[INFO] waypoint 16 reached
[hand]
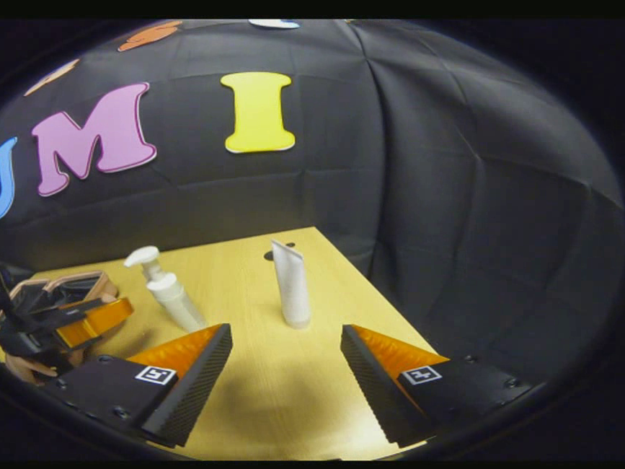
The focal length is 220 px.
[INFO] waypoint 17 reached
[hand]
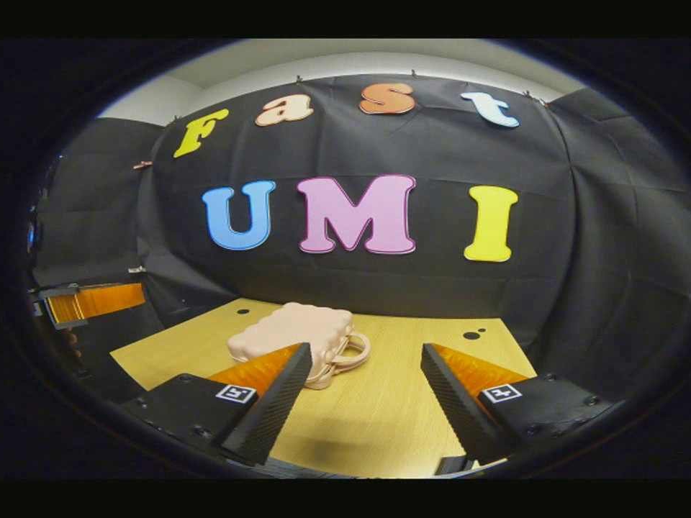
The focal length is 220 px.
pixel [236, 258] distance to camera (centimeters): 75.8
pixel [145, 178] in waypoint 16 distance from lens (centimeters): 38.5
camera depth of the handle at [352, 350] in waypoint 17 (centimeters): 50.7
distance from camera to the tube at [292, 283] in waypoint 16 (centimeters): 24.2
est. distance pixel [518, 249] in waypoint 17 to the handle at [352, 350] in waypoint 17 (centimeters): 62.5
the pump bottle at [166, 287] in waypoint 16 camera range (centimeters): 21.2
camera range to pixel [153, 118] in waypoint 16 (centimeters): 30.5
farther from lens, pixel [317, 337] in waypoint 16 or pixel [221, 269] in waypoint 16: pixel [221, 269] in waypoint 16
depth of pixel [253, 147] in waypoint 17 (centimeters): 60.7
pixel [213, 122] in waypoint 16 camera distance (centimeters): 38.3
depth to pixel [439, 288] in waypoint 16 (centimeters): 59.5
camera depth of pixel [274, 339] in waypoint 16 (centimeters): 26.4
